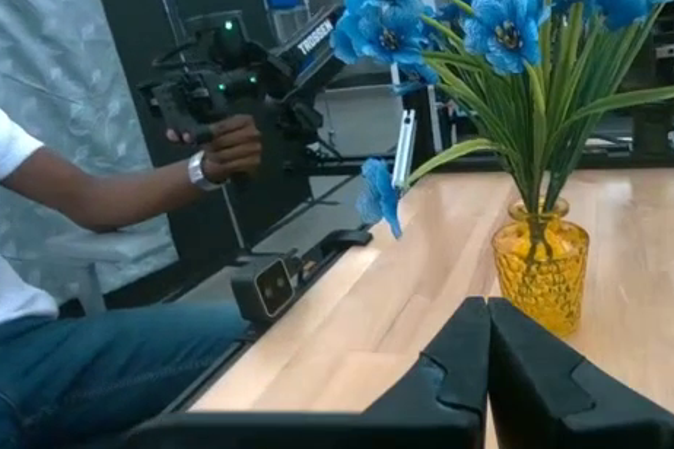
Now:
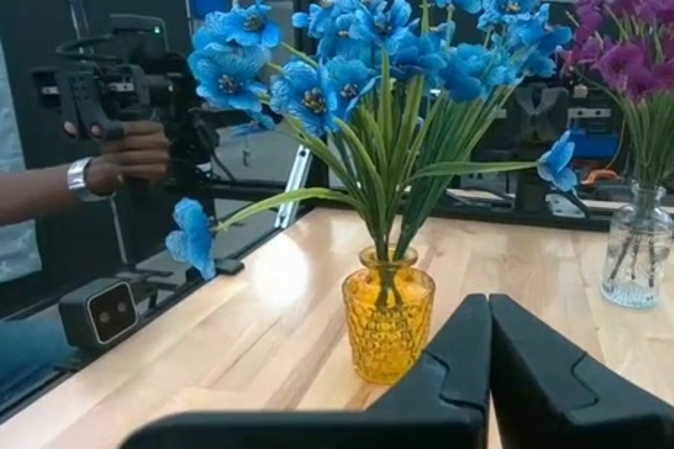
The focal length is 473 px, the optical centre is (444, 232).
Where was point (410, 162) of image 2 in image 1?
[566, 103]
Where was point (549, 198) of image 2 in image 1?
[671, 136]
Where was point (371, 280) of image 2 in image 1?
[521, 234]
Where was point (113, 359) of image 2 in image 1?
[281, 330]
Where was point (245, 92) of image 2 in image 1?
[407, 45]
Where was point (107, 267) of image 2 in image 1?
[228, 253]
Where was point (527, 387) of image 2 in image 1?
on the gripper
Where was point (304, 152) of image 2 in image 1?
[409, 118]
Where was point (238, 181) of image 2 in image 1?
[344, 157]
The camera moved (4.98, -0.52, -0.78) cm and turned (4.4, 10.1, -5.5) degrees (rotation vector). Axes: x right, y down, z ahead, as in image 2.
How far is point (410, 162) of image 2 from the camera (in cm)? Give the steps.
Same point in image 1: (566, 103)
Lens distortion: small
Corrected for the turn = (566, 103) rotated by (-4.4, -10.1, 5.5) degrees = (488, 152)
Parallax in x = 488 − 410 = 78 px
Pixels from centre = 488 − 444 = 44 px
Depth = (focal length × move right − pixels from centre × move ahead) ÷ parallax = (473 × 4.98 − 44 × (-0.78)) ÷ 78 = (2355.54 − (-34.32)) ÷ 78 = 2389.86 ÷ 78 = 30.6 cm
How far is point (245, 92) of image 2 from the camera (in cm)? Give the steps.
Same point in image 1: (407, 45)
Lens distortion: small
Corrected for the turn = (407, 45) rotated by (-4.4, -10.1, 5.5) degrees = (340, 75)
Parallax in x = 340 − 245 = 95 px
Pixels from centre = 340 − 444 = -104 px
Depth = (focal length × move right − pixels from centre × move ahead) ÷ parallax = (473 × 4.98 − (-104) × (-0.78)) ÷ 95 = (2355.54 − 81.12) ÷ 95 = 2274.42 ÷ 95 = 23.9 cm
